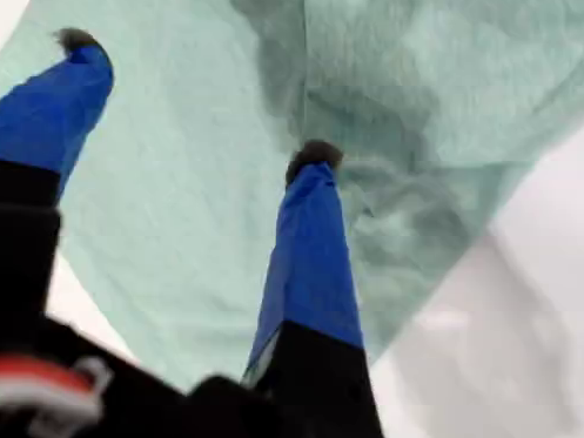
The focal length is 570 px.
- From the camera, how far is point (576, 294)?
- 235 mm.
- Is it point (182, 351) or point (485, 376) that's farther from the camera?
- Point (182, 351).
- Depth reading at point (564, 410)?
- 263 mm.
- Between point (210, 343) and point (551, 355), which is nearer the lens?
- Point (551, 355).
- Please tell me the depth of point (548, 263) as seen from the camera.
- 235 mm.
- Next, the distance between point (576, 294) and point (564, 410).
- 63 mm.
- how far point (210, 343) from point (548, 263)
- 194 mm.
